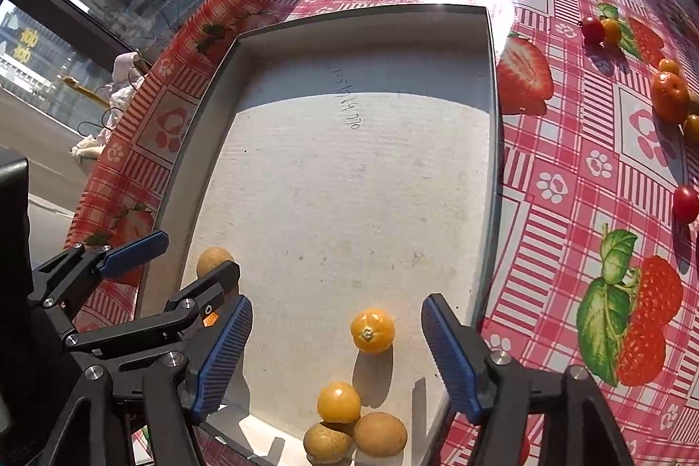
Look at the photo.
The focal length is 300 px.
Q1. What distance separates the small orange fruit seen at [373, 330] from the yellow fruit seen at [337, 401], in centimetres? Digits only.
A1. 4.1

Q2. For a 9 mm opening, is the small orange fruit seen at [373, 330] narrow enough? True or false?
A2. false

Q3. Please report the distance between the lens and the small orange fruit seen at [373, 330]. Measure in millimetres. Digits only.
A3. 130

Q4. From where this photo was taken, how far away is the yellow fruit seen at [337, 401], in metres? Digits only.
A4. 0.126

